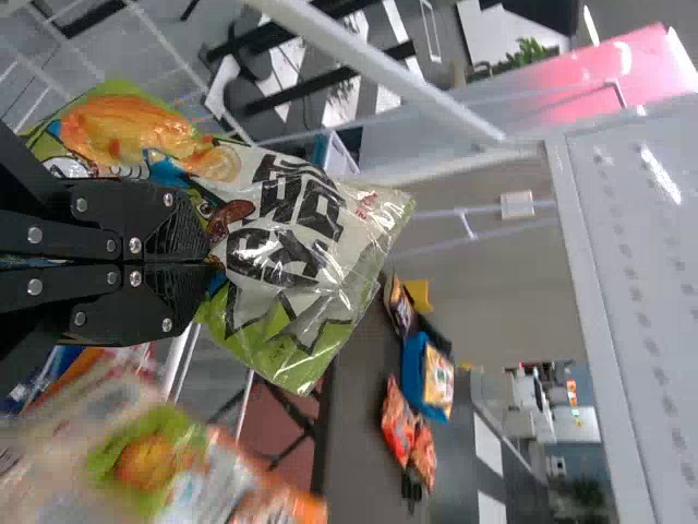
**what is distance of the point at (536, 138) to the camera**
13.5 inches

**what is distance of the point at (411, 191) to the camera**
76.3 inches

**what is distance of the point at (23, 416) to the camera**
9.7 inches

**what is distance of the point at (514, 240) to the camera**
60.6 inches

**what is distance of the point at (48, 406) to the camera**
9.9 inches

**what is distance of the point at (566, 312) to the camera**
63.9 inches

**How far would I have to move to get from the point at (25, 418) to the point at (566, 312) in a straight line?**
67.1 inches

